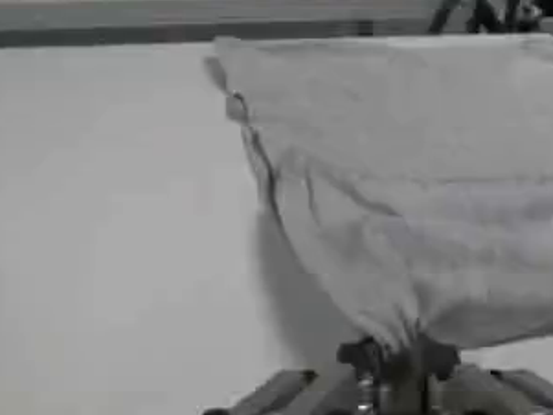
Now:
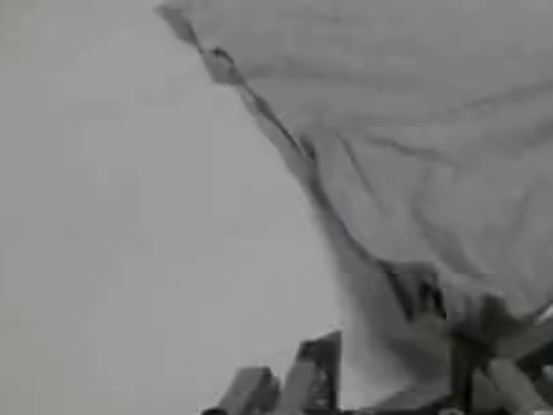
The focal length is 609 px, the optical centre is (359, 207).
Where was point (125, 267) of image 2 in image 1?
out of view
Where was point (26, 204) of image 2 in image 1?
out of view
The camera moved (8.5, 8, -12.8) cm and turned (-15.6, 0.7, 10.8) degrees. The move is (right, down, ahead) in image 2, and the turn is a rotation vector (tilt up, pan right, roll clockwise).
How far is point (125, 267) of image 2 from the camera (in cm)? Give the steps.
Match in image 1: out of view, so can't triangulate
Depth by eye ≈ 28.1 cm
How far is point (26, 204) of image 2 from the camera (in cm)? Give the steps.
Match in image 1: out of view, so can't triangulate
Depth by eye ≈ 31.1 cm
